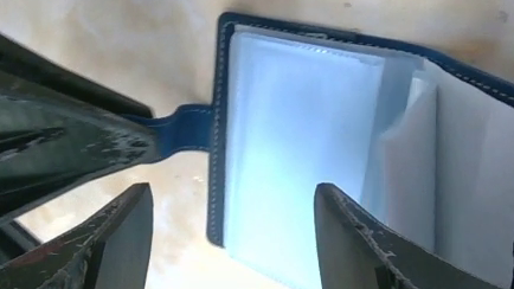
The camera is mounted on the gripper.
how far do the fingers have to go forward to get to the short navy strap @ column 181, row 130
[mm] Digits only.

51

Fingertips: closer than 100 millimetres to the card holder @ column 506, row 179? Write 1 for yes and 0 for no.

1

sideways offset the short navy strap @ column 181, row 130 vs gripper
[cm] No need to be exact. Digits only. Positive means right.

-2

